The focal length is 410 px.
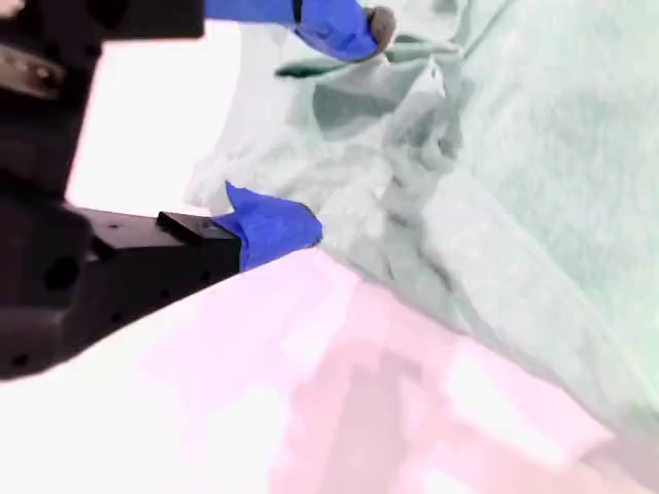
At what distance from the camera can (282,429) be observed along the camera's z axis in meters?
0.144

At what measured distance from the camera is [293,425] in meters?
0.143
